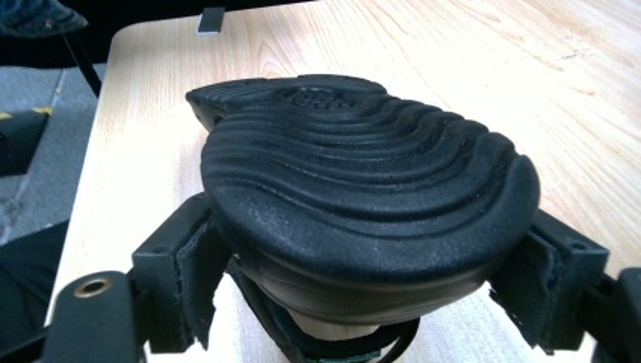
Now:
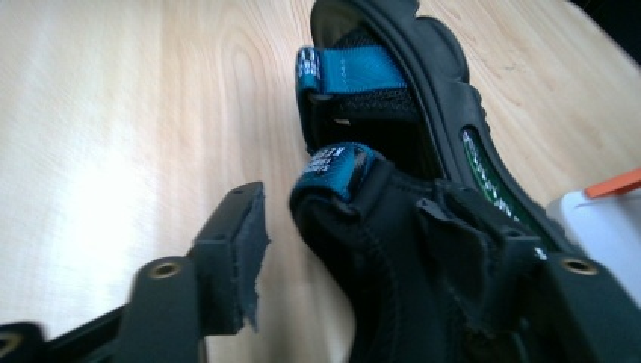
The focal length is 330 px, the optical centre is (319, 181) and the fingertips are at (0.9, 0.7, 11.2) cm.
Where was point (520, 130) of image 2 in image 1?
[601, 123]
